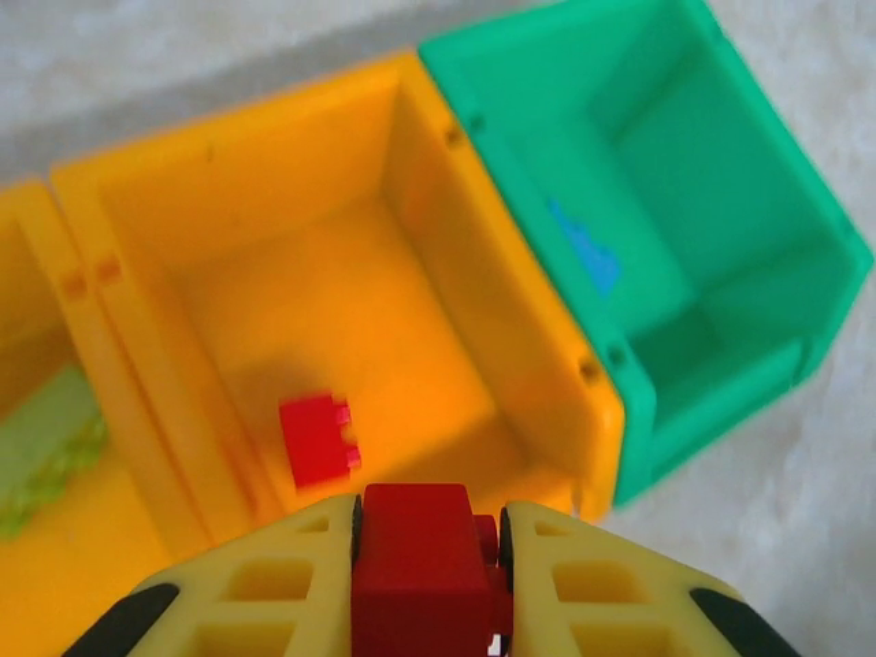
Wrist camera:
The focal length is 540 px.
If the lime green brick near (48, 445) were pushed sideways toward the image's middle, would it go right or left? Answer in JSON.
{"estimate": "right"}
If image x increased to the left instead, would the x of the red brick near (318, 438) minus the x of the lime green brick near (48, 445) be positive or negative? Answer in JSON.
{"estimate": "negative"}
From the middle of the image, which direction, left or right, should a sideways sweep go so that it meets the green bin near (712, 411) on its way to the border? Answer in JSON.
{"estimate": "right"}
